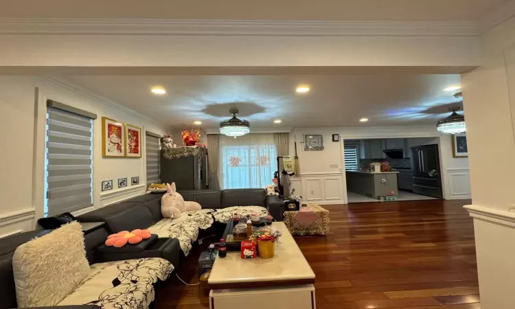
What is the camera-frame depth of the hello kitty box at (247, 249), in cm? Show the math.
Opposite edges: (248, 240), (248, 258)
Actual size across the view: about 14.5 cm
Size in the image = 258 - 240 = 18 px
Focal length: about 220 px
Depth = focal length * actual size / size in the image = 220 * 14.5 / 18 = 177.2 cm
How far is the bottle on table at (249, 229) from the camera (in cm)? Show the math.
Opposite edges: (248, 218), (248, 238)
Actual size across the view: about 19.3 cm
Size in the image = 238 - 218 = 20 px
Depth = focal length * actual size / size in the image = 220 * 19.3 / 20 = 212.3 cm
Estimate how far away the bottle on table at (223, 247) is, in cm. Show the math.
Opposite edges: (222, 238), (222, 257)
Actual size across the view: about 16.1 cm
Size in the image = 257 - 238 = 19 px
Depth = focal length * actual size / size in the image = 220 * 16.1 / 19 = 186.4 cm
